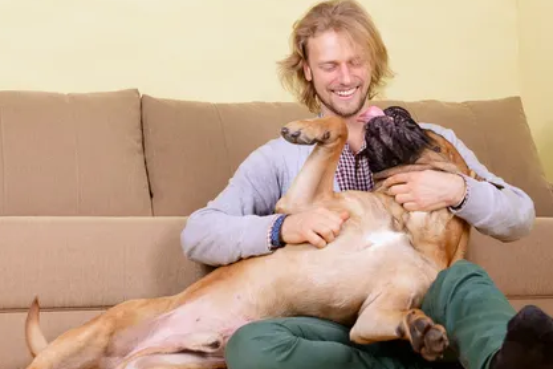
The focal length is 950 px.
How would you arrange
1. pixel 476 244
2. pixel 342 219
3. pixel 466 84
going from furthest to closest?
pixel 466 84 > pixel 476 244 > pixel 342 219

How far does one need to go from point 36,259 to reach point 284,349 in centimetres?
86

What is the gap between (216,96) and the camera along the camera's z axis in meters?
3.93

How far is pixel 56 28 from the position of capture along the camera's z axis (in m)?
3.75

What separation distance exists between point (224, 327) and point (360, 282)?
33 centimetres

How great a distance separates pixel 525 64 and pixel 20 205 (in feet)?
8.00

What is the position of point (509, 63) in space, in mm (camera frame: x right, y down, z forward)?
(1065, -553, 4394)

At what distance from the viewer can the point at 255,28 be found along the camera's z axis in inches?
158

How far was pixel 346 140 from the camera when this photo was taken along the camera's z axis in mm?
2253

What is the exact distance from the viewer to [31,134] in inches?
124

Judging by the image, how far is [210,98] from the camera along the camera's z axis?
3.92 meters

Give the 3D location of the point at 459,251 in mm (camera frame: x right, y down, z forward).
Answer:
(424, 155, 2217)

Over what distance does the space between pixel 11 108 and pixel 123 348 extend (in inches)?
52.2

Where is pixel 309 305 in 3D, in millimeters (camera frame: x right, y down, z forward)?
(75, 273, 2146)

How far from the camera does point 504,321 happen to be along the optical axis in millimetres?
1662

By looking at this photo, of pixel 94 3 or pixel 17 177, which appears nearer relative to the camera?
pixel 17 177

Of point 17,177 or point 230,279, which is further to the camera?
point 17,177

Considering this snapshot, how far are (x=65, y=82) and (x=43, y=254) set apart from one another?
4.48ft

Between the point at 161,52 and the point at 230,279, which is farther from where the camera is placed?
the point at 161,52

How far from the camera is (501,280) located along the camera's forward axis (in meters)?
2.78

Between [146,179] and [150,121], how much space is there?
0.23m

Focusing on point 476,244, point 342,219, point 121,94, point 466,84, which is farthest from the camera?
point 466,84

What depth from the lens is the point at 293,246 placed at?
7.07ft
